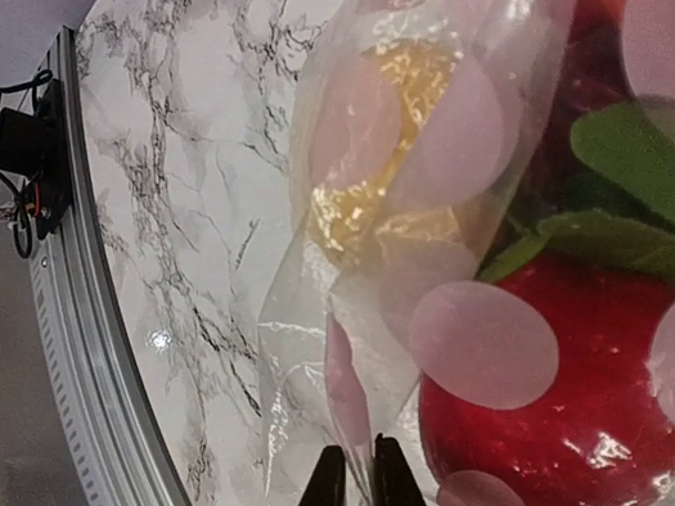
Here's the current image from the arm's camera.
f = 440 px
(1) From where this photo was taken, how far away is the surface at (277, 391)? Measure in m.
Solution: The surface at (277, 391) appears at a camera distance of 0.197 m.
(2) From where this photo was taken, how far away is the surface at (194, 493)? Measure in m.
Solution: The surface at (194, 493) appears at a camera distance of 0.220 m.
(3) From where this photo was taken, how far away is the surface at (37, 376)? Measure in m.
Solution: The surface at (37, 376) appears at a camera distance of 0.354 m.
(4) From where this photo was taken, how far away is the surface at (243, 216)? Measure in m.
Solution: The surface at (243, 216) appears at a camera distance of 0.221 m.
(5) From where this photo was taken, how far away is the surface at (387, 421)? Measure in m.
Solution: The surface at (387, 421) appears at a camera distance of 0.163 m.
